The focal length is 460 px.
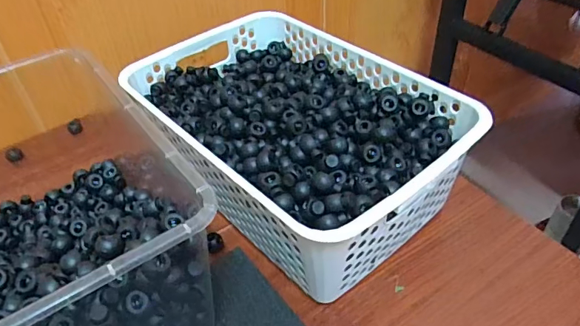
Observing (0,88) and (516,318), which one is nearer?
(516,318)

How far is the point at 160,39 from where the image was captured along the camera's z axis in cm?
61.5

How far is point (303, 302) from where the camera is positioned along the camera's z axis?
393 millimetres

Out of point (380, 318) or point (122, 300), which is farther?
point (380, 318)

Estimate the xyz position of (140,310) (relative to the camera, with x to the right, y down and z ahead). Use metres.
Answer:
(-0.093, 0.092, 0.288)

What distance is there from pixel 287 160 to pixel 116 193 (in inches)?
7.73

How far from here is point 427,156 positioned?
38.8 centimetres

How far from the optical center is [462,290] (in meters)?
0.396

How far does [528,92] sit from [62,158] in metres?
1.331

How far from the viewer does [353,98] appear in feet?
1.386

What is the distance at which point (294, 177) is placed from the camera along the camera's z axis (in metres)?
0.354

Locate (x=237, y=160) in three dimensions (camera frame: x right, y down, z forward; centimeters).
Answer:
(-4.4, -0.2, 38.4)

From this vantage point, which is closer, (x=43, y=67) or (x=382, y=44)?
(x=43, y=67)

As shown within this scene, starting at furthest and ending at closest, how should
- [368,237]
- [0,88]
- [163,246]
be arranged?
[0,88] > [368,237] > [163,246]

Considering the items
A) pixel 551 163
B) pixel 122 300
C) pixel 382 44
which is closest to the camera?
pixel 122 300

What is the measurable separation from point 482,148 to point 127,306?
147.2 centimetres

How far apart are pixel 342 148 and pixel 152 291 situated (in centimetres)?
18.1

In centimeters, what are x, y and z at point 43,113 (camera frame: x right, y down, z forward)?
(-31.1, -6.2, 58.8)

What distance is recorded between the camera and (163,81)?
1.618 ft

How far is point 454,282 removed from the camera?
40.1 cm

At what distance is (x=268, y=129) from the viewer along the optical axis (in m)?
0.413

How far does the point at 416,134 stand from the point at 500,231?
0.130 meters

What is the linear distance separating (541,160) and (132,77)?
1.335 metres
